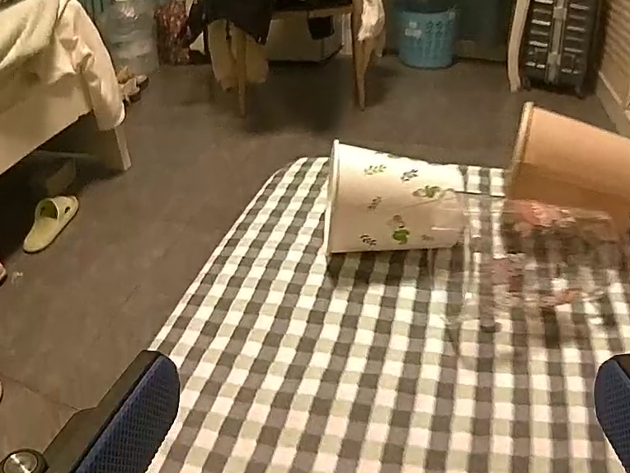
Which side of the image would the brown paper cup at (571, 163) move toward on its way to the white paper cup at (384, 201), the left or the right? left
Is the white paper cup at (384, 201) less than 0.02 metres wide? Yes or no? no
